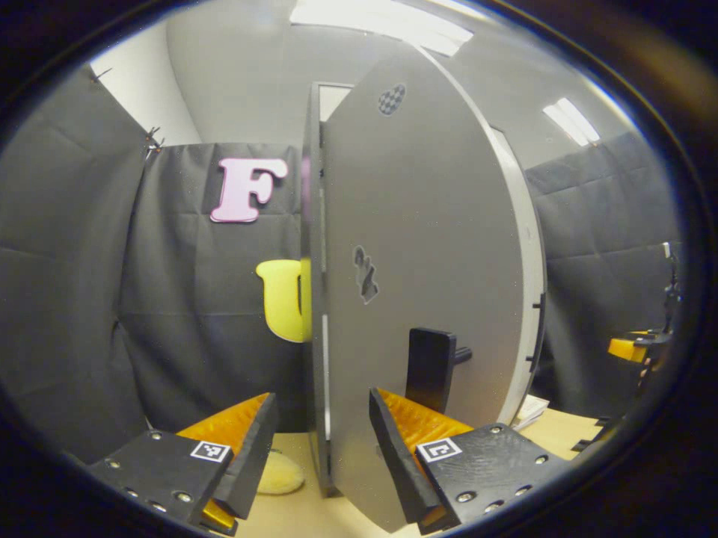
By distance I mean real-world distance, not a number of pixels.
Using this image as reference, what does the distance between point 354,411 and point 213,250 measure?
695 millimetres

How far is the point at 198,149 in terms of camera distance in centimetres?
72.2

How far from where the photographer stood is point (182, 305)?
1.945 ft

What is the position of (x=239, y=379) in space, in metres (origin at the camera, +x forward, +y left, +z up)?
(0.627, 0.372, -0.414)

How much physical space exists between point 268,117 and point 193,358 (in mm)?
2065

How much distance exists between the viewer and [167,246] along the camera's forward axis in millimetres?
604

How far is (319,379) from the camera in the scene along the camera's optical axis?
31.3cm

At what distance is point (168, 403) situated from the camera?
47.7cm

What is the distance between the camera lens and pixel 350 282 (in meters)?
0.288

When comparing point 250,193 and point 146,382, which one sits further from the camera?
point 250,193

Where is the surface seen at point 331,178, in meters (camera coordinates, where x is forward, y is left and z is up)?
(0.331, 0.036, 0.154)

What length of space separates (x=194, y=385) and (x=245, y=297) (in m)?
0.393

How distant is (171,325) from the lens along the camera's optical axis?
557 millimetres

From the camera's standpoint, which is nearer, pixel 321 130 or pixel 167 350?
pixel 321 130

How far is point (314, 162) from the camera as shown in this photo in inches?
13.17

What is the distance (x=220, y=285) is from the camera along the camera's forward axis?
0.667m

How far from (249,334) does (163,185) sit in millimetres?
723

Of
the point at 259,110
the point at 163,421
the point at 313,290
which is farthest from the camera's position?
the point at 259,110

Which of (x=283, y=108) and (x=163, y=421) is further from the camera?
(x=283, y=108)

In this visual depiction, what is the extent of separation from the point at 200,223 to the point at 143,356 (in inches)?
21.92

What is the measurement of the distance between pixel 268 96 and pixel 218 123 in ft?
1.756

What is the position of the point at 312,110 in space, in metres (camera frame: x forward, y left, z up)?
(0.347, 0.070, 0.335)

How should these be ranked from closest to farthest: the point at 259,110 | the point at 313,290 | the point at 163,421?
the point at 313,290
the point at 163,421
the point at 259,110
